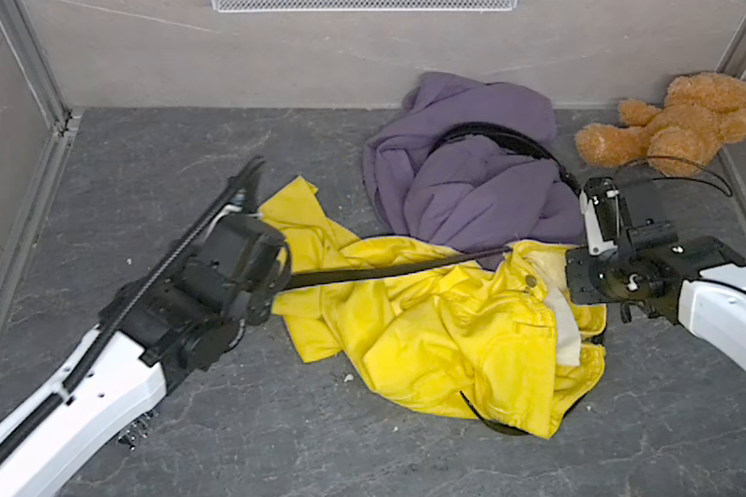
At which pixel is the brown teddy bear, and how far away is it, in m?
(700, 115), 1.109 m
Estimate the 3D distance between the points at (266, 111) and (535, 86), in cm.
48.8
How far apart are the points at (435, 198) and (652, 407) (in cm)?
39.5
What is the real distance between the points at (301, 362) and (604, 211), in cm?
45.3
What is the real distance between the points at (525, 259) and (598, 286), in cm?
12.4
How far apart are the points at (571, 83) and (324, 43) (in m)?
0.453
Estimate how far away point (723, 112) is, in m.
1.107
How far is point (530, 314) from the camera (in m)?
0.859
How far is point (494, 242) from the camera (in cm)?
95.9
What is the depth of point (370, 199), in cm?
109.3
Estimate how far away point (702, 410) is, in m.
0.893
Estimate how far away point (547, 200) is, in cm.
99.1
